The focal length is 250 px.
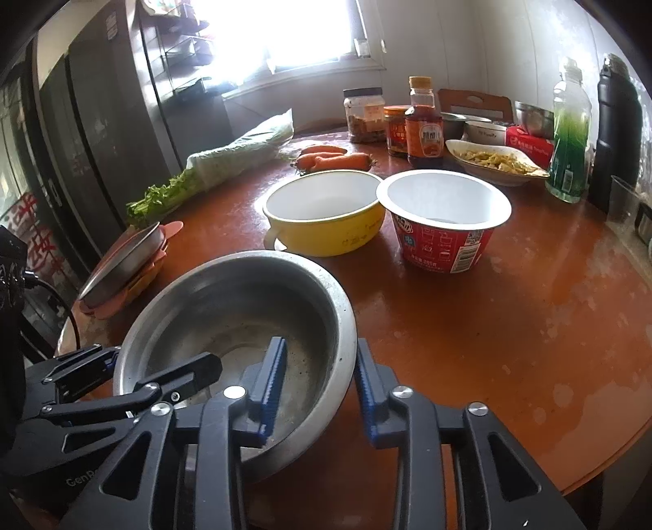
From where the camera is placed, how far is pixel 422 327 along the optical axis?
0.496 ft

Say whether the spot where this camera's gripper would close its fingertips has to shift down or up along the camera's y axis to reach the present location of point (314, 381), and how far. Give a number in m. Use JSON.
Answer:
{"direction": "down", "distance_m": 0.021}

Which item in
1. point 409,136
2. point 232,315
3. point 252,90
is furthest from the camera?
point 252,90

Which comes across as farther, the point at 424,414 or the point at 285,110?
the point at 285,110

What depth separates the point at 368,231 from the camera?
0.19 m

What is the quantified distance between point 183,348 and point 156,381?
63 millimetres

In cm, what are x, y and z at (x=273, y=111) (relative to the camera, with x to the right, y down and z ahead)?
(-27.4, -94.6, 117.7)

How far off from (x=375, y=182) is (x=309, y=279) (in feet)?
0.44

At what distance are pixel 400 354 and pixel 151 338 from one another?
0.16 m

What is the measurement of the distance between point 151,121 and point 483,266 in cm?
106.2

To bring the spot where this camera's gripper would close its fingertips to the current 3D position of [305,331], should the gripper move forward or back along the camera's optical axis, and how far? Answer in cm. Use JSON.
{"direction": "forward", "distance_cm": 2.2}

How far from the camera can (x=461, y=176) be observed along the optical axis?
191 millimetres

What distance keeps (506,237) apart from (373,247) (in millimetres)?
140

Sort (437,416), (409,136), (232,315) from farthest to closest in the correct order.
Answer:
1. (409,136)
2. (232,315)
3. (437,416)

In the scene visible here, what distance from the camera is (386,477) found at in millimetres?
90

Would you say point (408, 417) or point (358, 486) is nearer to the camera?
point (408, 417)

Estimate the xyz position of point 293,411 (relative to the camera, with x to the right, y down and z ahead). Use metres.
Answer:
(-0.016, 0.073, 0.124)

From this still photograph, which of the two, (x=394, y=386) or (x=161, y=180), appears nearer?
(x=394, y=386)

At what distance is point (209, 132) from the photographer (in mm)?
1017

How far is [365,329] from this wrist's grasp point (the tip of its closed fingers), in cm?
4.1

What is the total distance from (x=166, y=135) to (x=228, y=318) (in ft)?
3.21

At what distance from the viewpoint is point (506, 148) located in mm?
327

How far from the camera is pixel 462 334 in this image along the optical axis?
0.458ft

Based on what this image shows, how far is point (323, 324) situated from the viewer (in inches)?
5.43

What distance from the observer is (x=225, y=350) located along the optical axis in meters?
0.16

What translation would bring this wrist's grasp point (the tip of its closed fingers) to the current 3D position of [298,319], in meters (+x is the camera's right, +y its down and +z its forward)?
(-0.016, -0.011, 0.025)

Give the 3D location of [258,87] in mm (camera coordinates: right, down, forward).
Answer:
(-355, -1067, 1075)
